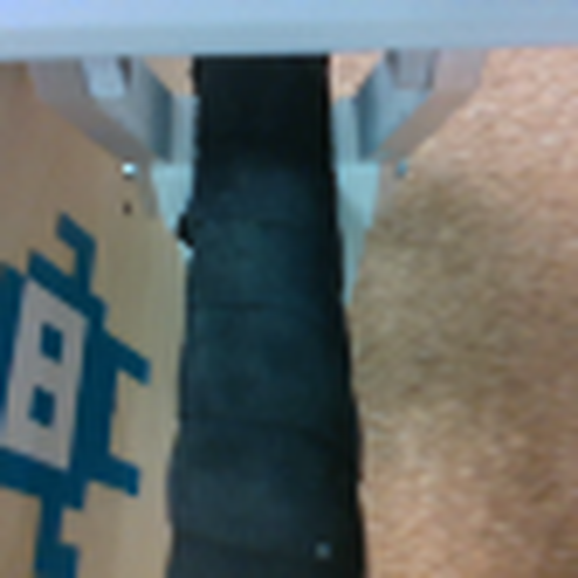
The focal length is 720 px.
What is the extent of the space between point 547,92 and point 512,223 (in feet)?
0.204

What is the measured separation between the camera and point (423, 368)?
0.265 m

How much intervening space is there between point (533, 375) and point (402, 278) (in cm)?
6.1

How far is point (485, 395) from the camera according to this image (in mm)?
254

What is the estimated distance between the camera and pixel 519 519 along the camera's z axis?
23.4 centimetres

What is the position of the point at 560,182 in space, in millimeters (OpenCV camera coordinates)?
(102, -42, 280)

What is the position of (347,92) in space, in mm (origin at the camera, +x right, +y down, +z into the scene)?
(24, -91, 333)

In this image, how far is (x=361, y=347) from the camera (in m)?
0.277

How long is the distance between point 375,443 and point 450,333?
49mm

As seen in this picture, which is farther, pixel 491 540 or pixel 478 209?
pixel 478 209

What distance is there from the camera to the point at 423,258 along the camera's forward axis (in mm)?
284

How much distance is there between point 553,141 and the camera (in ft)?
0.947

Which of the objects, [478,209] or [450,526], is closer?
[450,526]

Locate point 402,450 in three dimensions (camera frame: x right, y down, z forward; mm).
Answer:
(37, 57, 255)

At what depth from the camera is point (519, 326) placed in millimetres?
261

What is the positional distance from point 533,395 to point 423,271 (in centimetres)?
6.3

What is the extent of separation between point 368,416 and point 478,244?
0.079 metres

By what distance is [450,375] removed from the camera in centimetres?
26.1

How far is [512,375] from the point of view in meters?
0.254

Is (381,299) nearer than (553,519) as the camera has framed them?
No

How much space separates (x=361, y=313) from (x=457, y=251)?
1.74 inches
